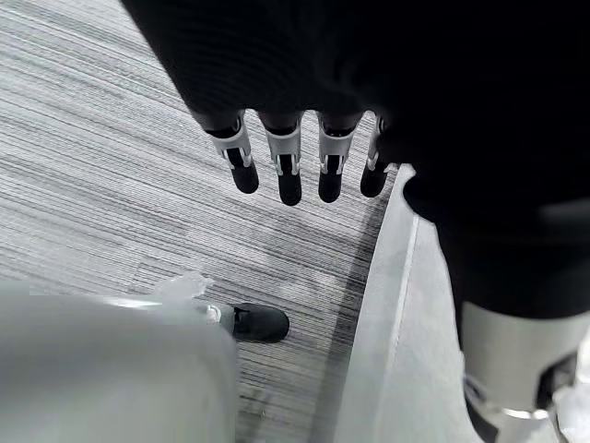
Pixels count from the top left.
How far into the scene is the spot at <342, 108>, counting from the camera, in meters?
0.08 meters.
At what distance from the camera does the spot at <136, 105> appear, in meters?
0.57 meters.
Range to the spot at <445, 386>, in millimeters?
262 millimeters.
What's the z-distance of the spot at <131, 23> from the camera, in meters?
0.59 meters.
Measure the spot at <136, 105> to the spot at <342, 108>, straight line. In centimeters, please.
62 centimeters.
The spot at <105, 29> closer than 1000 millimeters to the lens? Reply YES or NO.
YES.
